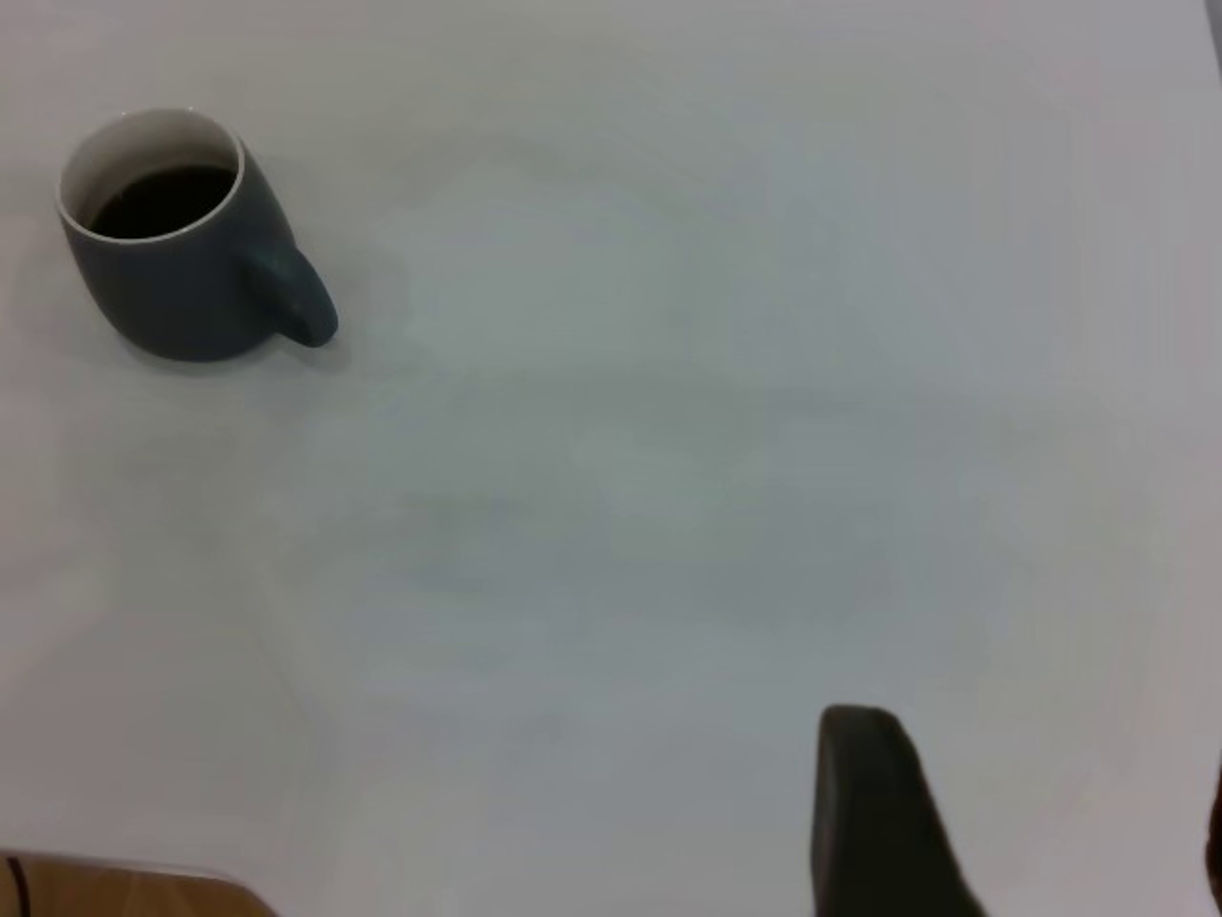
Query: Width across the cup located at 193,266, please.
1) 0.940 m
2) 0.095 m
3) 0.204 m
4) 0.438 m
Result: 2) 0.095 m
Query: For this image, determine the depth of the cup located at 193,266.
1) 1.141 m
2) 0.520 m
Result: 2) 0.520 m
